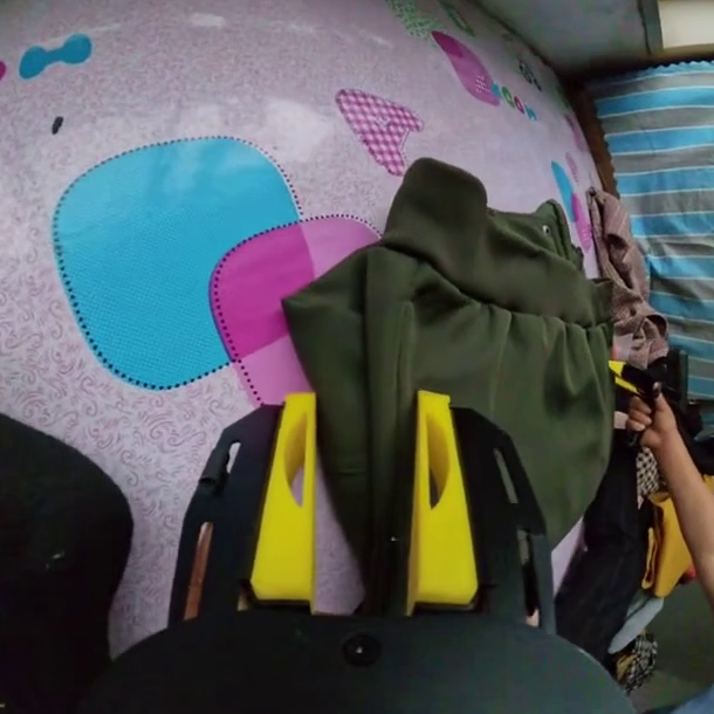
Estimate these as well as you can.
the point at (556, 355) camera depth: 283 mm
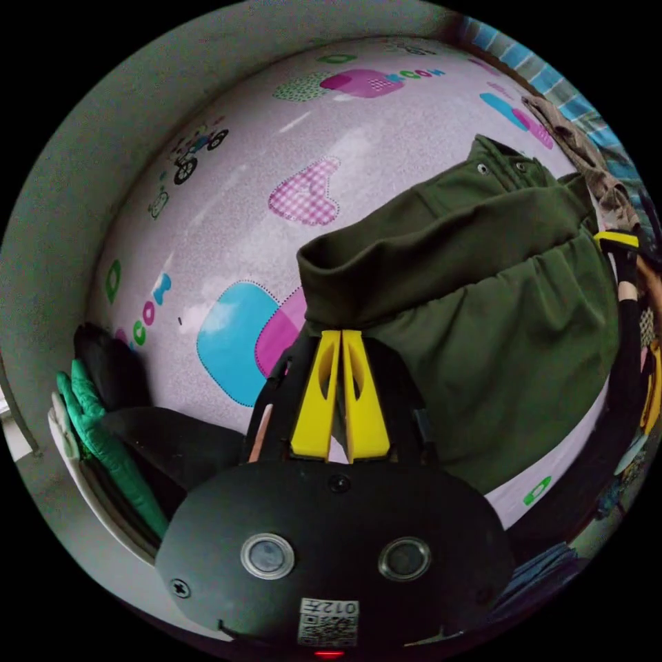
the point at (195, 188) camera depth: 200 mm
